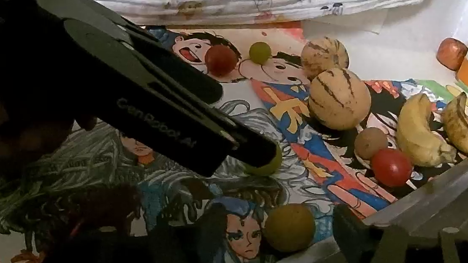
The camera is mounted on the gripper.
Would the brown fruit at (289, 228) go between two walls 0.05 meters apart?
yep
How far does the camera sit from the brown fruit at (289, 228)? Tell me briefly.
In camera coordinates, the brown fruit at (289, 228) has a depth of 0.155 meters.
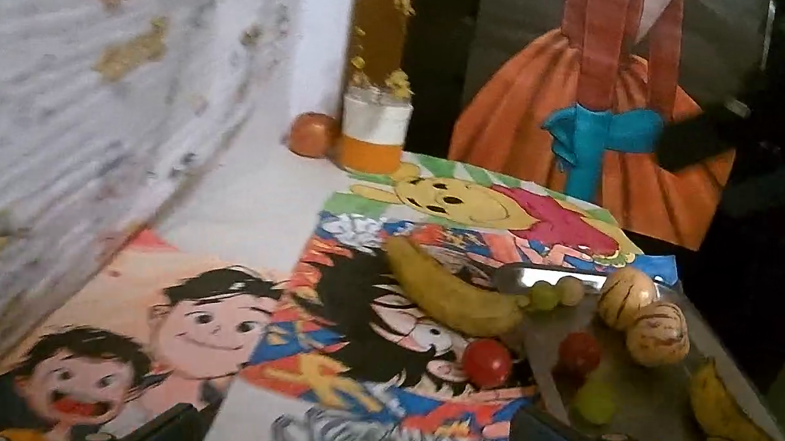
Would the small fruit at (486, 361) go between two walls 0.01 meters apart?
nope
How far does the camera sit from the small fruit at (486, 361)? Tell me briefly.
In camera coordinates, the small fruit at (486, 361) has a depth of 0.275 meters.
